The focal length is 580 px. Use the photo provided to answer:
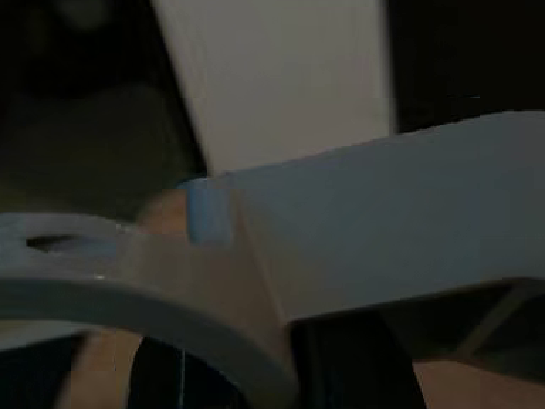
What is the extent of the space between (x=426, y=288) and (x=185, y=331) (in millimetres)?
30

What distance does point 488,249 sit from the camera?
7.5 cm

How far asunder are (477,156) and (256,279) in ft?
0.122

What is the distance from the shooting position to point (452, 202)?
0.262 feet

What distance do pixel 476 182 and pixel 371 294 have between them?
2.3 cm

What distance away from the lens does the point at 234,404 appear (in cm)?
6.8

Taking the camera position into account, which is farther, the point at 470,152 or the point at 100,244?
the point at 470,152

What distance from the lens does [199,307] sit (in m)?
0.061

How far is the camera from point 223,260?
2.68 inches

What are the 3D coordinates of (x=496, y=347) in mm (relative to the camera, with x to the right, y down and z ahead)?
(33, 21, 94)

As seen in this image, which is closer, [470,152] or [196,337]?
[196,337]

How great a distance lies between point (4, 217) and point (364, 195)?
0.154 ft

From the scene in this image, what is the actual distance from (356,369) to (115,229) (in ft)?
0.103

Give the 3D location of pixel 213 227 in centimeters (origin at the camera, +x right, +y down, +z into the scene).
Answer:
(-0.7, 0.3, 7.3)

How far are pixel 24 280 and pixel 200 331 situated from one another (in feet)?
0.063

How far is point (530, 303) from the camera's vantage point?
0.288ft

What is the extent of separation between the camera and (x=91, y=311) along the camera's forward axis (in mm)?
60

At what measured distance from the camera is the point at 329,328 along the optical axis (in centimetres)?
7.2

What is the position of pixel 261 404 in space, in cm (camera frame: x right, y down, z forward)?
(-0.1, 2.3, 7.0)

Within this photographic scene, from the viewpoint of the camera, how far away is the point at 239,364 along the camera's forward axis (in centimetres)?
6.6
